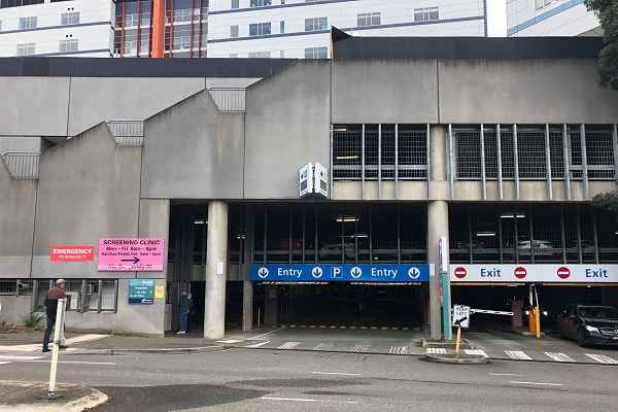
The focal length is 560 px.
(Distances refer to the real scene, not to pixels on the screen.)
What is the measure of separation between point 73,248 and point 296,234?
9.67m

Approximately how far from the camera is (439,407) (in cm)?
934

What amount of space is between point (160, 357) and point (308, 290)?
1959 cm

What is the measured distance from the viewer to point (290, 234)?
2584 centimetres

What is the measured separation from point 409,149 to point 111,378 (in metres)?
14.9

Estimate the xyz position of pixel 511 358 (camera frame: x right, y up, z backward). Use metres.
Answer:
(6.15, -4.65, -16.88)

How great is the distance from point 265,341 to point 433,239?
764 cm

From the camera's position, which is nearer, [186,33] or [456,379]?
[456,379]

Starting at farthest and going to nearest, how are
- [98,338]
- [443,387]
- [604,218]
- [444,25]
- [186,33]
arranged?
1. [186,33]
2. [444,25]
3. [604,218]
4. [98,338]
5. [443,387]

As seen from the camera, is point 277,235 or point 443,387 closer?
point 443,387

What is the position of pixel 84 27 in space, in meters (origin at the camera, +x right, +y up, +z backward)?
(-26.65, 21.25, -66.06)

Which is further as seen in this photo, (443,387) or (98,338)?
(98,338)

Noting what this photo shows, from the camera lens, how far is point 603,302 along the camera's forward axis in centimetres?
2936

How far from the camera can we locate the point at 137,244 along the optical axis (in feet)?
71.9

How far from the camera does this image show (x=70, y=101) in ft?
86.2

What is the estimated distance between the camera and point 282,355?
661 inches

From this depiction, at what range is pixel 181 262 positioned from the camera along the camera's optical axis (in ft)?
83.4

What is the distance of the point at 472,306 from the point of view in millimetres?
38906

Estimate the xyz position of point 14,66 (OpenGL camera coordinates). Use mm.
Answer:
(-14907, 7075, -28156)

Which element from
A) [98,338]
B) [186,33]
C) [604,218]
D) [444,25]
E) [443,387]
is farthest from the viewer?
[186,33]

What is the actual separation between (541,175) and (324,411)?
665 inches

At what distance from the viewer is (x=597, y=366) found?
1585cm

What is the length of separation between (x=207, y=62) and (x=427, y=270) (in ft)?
47.3
